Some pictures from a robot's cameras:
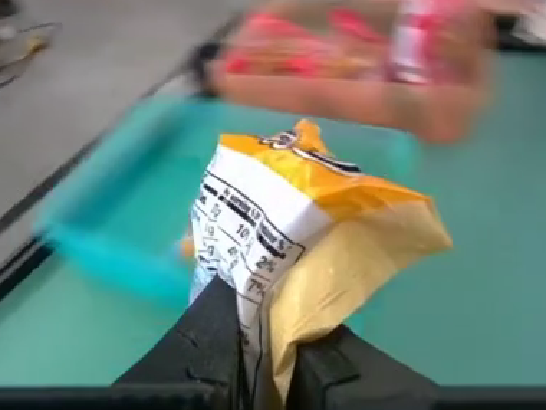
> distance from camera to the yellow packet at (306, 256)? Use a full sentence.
The yellow packet at (306, 256) lies at roughly 0.087m from the camera.
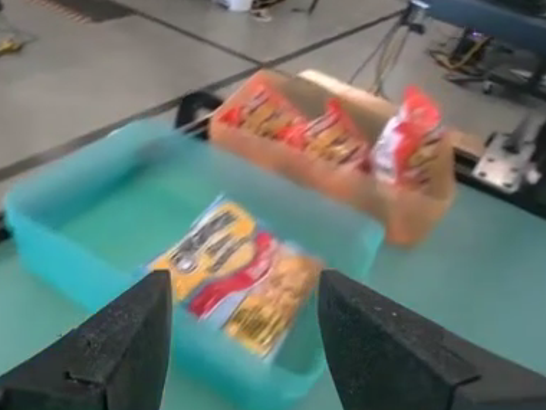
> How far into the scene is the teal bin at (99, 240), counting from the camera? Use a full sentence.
Measured from the camera, the teal bin at (99, 240) is 0.394m away.
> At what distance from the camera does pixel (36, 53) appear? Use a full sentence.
The photo places pixel (36, 53) at a depth of 2.582m.
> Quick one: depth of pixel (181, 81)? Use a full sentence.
From the viewpoint of this photo, pixel (181, 81) is 2.742m away.
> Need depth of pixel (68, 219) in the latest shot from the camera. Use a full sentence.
Pixel (68, 219) in the latest shot lies at roughly 0.396m from the camera.
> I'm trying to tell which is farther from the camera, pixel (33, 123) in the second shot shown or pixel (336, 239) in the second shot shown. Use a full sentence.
Measured from the camera, the farther of pixel (33, 123) in the second shot shown and pixel (336, 239) in the second shot shown is pixel (33, 123) in the second shot shown.
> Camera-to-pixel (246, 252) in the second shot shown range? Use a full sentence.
The distance between the camera and pixel (246, 252) in the second shot shown comes out to 0.371m.
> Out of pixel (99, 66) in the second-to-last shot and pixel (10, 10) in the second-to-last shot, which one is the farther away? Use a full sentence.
Out of pixel (99, 66) in the second-to-last shot and pixel (10, 10) in the second-to-last shot, the one further from the camera is pixel (10, 10) in the second-to-last shot.
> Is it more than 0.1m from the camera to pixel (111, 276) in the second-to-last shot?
yes
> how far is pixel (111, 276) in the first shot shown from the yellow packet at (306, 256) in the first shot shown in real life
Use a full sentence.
Between the yellow packet at (306, 256) in the first shot shown and pixel (111, 276) in the first shot shown, the distance is 0.308m.
